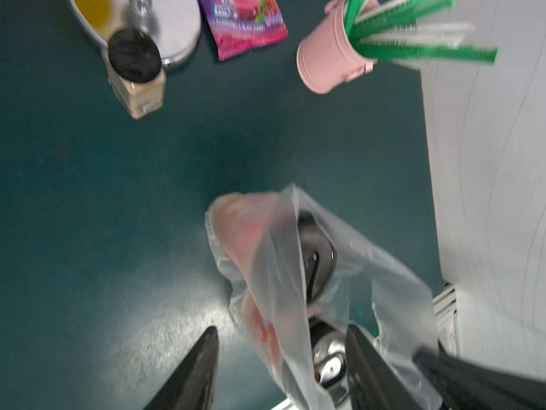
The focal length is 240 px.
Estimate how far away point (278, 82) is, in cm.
39.5
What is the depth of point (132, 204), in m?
0.299
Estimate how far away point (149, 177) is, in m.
0.308
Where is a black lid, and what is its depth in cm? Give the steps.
Pixel: (132, 48)
Opposite edges: (112, 66), (156, 45)
Apparent size = √((156 - 112)² + (66 - 45)²) = 49 px
Real size ≈ 4.2 cm
Distance = focal length × real size / apparent size = 240 × 4.2 / 49 = 20.6 cm
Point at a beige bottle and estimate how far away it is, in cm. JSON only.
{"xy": [136, 74], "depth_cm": 21.1}
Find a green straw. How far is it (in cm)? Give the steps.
Pixel: (385, 52)
Opposite edges: (356, 51), (496, 55)
Apparent size = √((496 - 356)² + (55 - 51)²) = 140 px
Real size ≈ 16.3 cm
Distance = focal length × real size / apparent size = 240 × 16.3 / 140 = 27.9 cm
